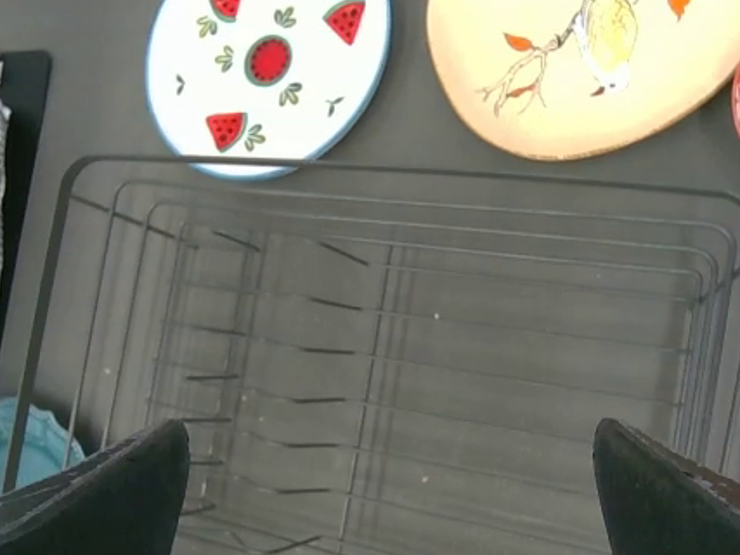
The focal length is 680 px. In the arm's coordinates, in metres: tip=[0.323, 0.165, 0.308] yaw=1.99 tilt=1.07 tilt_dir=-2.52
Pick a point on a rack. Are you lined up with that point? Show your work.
Rack: at (390, 351)
Spot straight below the gripper: (553, 443)
Error right in the picture ≈ -0.107 m
Error up in the picture ≈ 0.062 m
Picture right, in the arm's axes = (cos(yaw), sin(yaw)) = (cos(1.99), sin(1.99)) = (-0.407, 0.913)
Picture up, in the arm's axes = (-sin(yaw), cos(yaw)) = (-0.913, -0.407)
Move = error right × picture right + error up × picture up = -0.107 × (-0.407, 0.913) + 0.062 × (-0.913, -0.407) = (-0.013, -0.123) m
Goal = tip + move = (0.323, 0.165) + (-0.013, -0.123) = (0.310, 0.042) m
Distance to move = √((-0.013)² + (-0.123)²) = 0.124 m
Lined up (within 0.02 m)? 0.124 ≥ 0.02, so no
